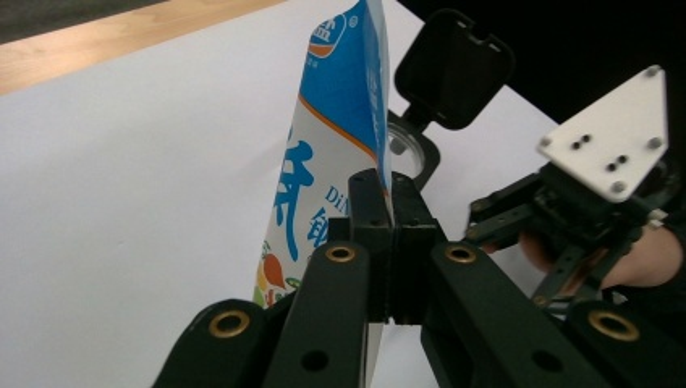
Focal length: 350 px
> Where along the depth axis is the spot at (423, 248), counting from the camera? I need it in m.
0.082 meters.
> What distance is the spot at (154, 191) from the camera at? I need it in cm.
27.6 centimeters.
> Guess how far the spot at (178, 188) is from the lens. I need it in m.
0.284 meters.
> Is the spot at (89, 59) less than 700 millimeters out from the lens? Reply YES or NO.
YES.
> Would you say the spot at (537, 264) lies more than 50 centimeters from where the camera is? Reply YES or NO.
NO.
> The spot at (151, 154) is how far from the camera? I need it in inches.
11.5 inches.
